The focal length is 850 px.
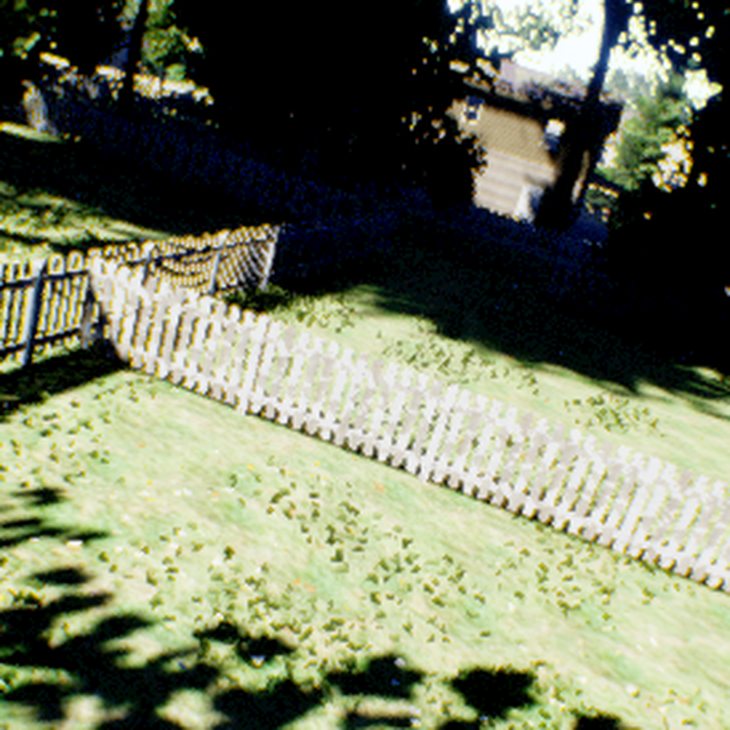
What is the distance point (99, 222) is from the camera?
20.5 meters

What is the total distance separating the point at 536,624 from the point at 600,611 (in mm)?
990

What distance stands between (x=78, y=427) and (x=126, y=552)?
2459 millimetres

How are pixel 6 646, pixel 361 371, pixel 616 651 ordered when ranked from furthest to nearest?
pixel 361 371 > pixel 616 651 > pixel 6 646

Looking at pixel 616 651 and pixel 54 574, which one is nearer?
pixel 54 574

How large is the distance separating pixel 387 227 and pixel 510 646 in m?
20.0

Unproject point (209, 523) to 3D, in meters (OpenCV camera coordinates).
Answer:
(-1.49, 1.55, 8.20)

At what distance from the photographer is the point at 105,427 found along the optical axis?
958 centimetres

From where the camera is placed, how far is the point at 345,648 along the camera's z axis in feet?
22.2

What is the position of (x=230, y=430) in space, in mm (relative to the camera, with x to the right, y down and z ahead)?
(-1624, 833, 10453)

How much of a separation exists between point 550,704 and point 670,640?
222 cm

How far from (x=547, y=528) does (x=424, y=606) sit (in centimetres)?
297

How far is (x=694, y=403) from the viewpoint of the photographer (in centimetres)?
1901

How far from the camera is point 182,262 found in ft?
45.6

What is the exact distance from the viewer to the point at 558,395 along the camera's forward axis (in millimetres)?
16344

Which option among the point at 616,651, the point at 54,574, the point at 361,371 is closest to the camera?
the point at 54,574

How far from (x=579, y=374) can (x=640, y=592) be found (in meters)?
9.70

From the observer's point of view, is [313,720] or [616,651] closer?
[313,720]

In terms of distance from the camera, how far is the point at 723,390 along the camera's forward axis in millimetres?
21409

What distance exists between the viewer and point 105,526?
7.66 metres

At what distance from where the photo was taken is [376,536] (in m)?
8.78

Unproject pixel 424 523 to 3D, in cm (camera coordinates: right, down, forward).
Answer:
(69, 181, 947)

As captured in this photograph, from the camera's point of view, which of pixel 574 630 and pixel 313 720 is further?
pixel 574 630
